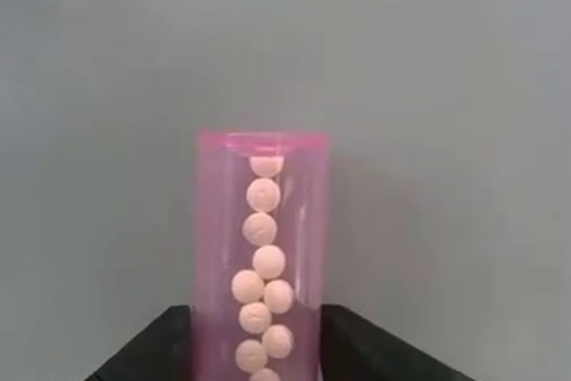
How far vertically does the pink bottle near [258, 280] sit from the gripper's forward line, in the gripper's own frame, in centimetres? Leave out the unit. Count down as positive. -1.7
lateral delta fingertips to the pink bottle near [258, 280]
[centimetres] Leave out the unit. Positive means right. -0.3
